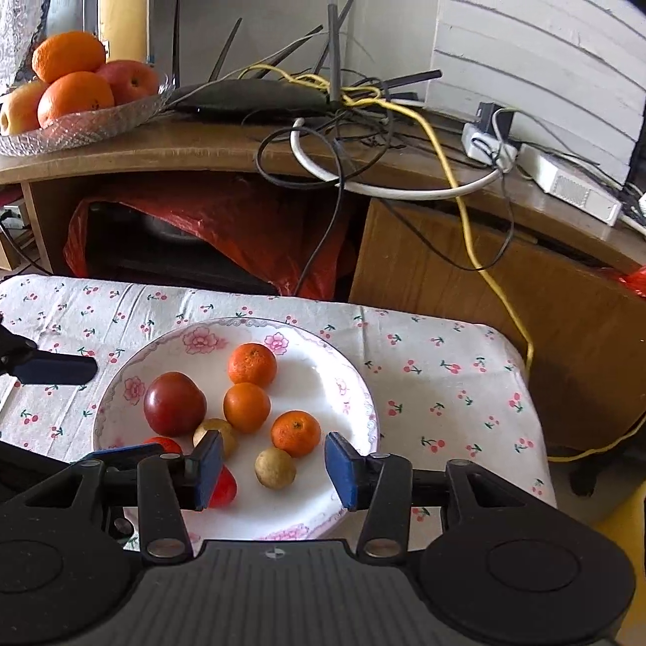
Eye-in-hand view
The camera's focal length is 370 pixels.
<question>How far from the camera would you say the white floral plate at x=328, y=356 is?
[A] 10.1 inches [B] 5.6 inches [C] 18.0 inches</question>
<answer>[A]</answer>
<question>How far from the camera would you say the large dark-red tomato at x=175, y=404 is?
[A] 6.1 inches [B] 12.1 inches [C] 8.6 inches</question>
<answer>[C]</answer>
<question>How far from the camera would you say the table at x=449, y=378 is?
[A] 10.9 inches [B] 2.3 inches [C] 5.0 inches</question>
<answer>[A]</answer>
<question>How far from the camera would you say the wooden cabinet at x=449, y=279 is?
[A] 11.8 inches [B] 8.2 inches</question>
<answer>[A]</answer>
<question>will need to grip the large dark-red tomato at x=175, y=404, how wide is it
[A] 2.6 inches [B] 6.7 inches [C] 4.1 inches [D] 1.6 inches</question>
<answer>[D]</answer>
